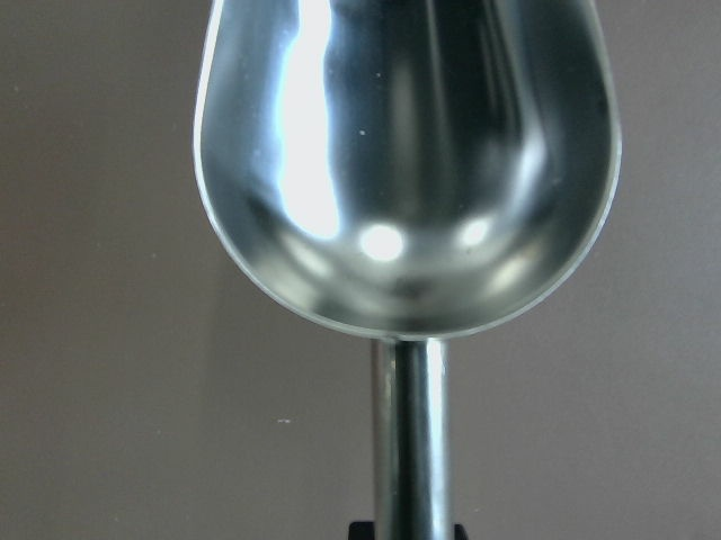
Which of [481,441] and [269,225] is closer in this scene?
[269,225]

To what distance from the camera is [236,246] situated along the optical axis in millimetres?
127

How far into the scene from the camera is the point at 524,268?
133mm

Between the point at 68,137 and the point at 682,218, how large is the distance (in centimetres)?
27.3

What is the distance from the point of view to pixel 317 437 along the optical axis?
23.3cm

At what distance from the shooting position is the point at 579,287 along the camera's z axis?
22.7 cm

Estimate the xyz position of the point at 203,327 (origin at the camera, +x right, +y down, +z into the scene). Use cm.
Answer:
(-7.1, 2.7, 23.3)

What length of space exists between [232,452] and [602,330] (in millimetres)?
172

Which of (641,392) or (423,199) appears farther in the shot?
(641,392)

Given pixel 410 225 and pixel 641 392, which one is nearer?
pixel 410 225

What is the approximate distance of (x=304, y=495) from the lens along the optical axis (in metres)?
0.23

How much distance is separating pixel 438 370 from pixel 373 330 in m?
0.02

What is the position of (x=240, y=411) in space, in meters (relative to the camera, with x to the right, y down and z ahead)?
(-0.054, 0.064, 0.234)

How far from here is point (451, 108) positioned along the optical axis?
0.433 feet

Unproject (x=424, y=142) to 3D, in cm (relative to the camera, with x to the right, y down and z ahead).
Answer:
(1.6, -3.2, 13.2)

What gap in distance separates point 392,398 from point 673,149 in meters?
0.20

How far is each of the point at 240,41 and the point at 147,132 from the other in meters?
0.12

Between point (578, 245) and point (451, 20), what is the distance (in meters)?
0.07

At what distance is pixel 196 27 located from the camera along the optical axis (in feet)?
0.76

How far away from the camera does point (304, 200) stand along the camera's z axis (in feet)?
0.43

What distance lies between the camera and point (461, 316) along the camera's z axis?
0.401 feet
